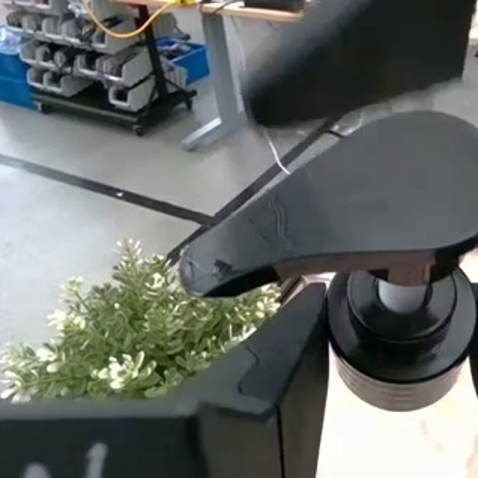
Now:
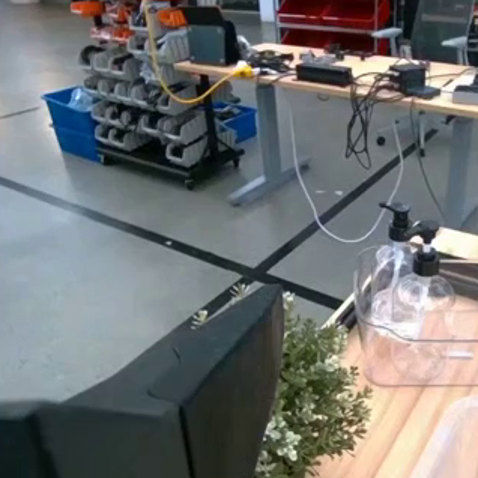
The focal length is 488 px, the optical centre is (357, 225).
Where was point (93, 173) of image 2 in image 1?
[31, 123]
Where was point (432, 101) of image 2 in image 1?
hidden
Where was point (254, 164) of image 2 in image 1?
[208, 105]
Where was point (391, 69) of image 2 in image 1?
out of view
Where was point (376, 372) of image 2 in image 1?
hidden
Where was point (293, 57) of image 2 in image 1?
out of view
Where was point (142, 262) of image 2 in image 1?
[90, 216]
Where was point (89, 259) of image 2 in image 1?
[32, 216]
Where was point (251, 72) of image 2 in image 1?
[193, 0]
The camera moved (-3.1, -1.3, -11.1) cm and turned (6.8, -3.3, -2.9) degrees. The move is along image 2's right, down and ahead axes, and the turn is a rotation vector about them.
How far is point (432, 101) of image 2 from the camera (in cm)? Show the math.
Same point in image 1: hidden, so can't triangulate
Depth ≈ 194.6 cm
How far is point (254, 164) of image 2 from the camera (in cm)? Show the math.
Same point in image 1: (208, 105)
Lens distortion: small
Without the rotation = (208, 105) rotated by (-6.8, 3.3, 2.9) degrees = (246, 160)
Disparity in x = 246 − 254 = -8 px, too small to triangulate
Depth ≈ 337.4 cm
